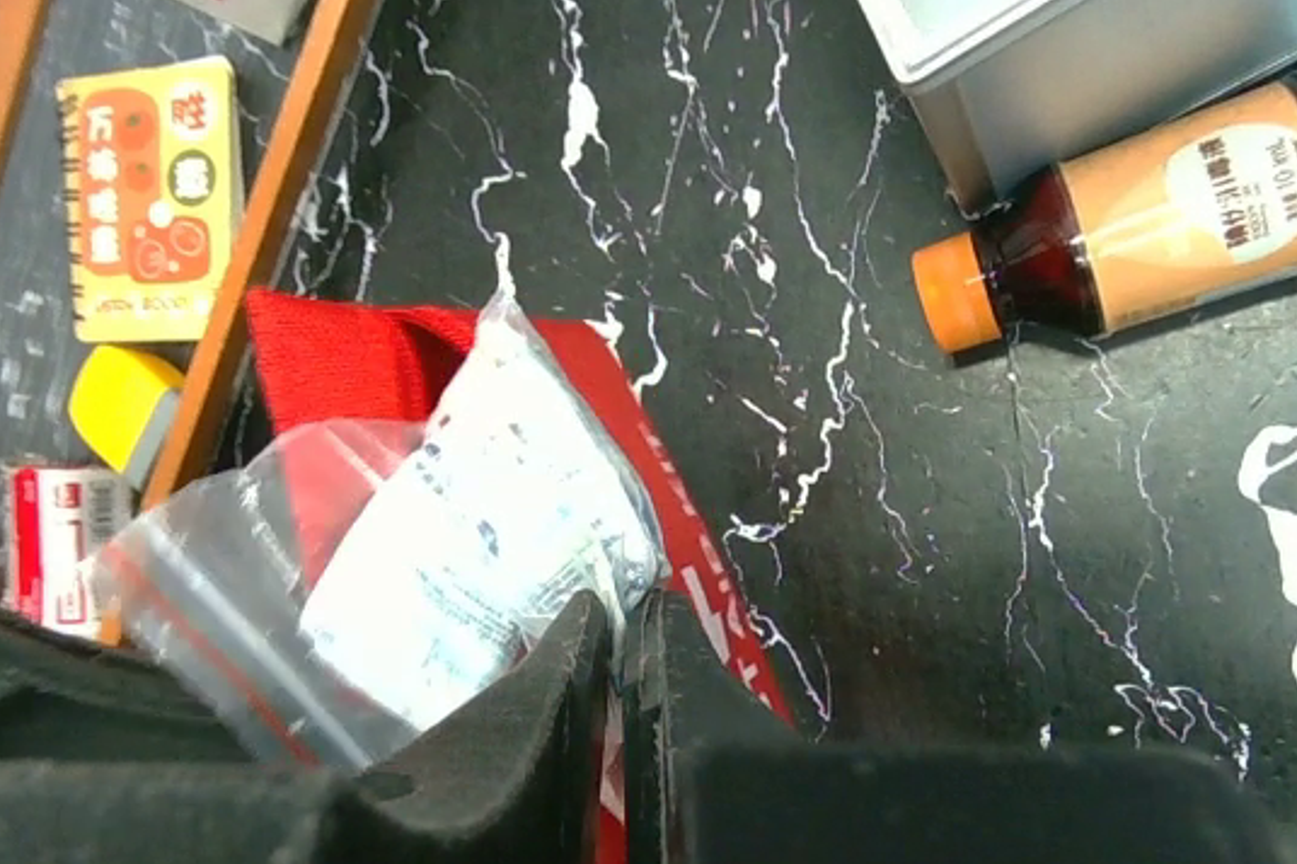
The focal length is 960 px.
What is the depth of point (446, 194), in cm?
33.7
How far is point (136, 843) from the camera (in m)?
0.03
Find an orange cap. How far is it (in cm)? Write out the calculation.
Position in the image: (949, 277)
Edge pixels: (937, 242), (972, 348)
Apparent size = √((972 − 937)² + (348 − 242)²) = 112 px
Real size ≈ 2.8 cm
Distance from the camera = focal length × real size ÷ apparent size = 960 × 2.8 ÷ 112 = 24.0 cm
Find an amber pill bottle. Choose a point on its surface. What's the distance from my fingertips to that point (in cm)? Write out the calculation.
Where the fingertips would meet: at (622, 610), depth ≈ 14.9 cm
Amber pill bottle: at (1257, 189), depth ≈ 20.4 cm
Forward = object depth − fingertip depth = 20.4 − 14.9 = 5.5 cm
Right of the fingertips ≈ 13.4 cm
Down from the fingertips ≈ -8.4 cm
Total distance = √(forward² + right² + down²) = √(5.5² + 13.4² + (-8.4)²) = 16.7 cm
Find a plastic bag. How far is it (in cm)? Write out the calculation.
Position in the image: (337, 589)
Edge pixels: (194, 688), (607, 437)
Apparent size = √((607 − 194)² + (688 − 437)²) = 483 px
Real size ≈ 7.6 cm
Distance from the camera = focal length × real size ÷ apparent size = 960 × 7.6 ÷ 483 = 15.1 cm
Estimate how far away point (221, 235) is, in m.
0.36
